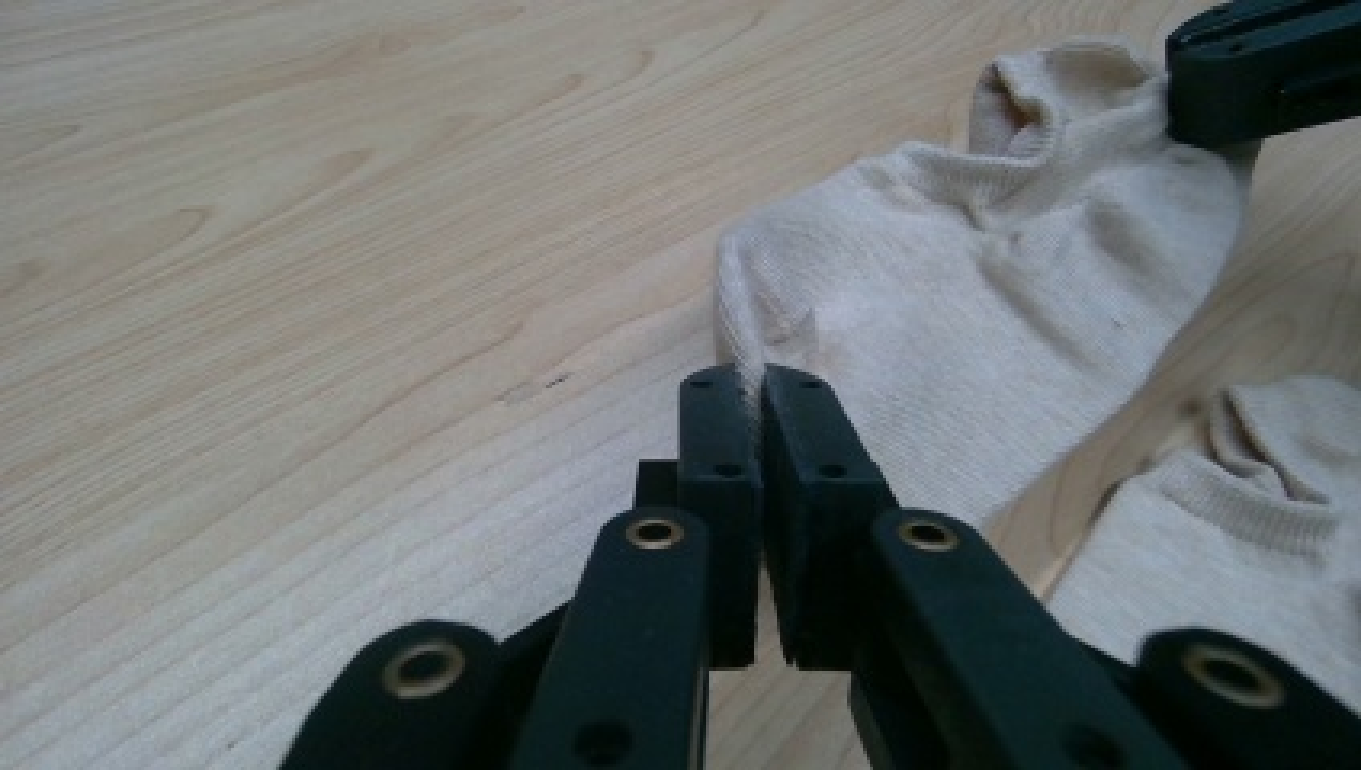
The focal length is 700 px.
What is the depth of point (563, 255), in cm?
20.3
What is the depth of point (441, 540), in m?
0.148
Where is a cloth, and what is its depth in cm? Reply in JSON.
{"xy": [977, 280], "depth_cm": 15.3}
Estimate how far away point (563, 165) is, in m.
0.229
